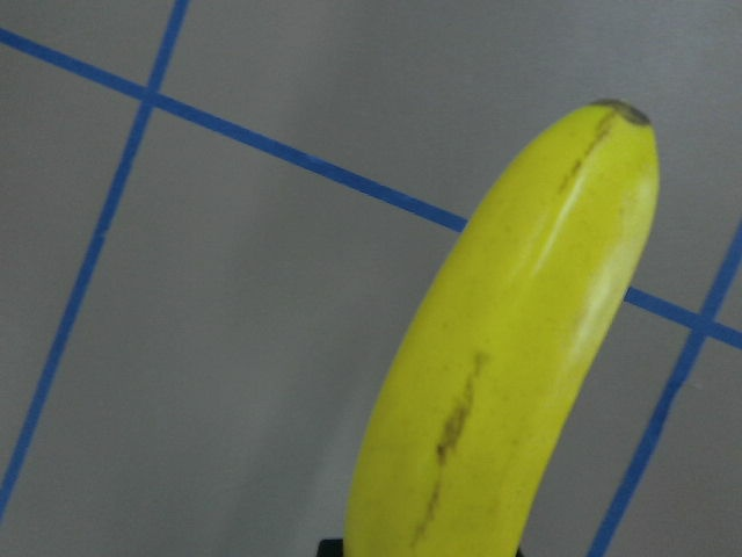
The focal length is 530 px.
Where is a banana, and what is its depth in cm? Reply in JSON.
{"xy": [508, 330], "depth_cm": 11.8}
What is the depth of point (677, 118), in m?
0.335
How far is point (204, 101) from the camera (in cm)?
37.3
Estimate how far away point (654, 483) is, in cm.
34.4
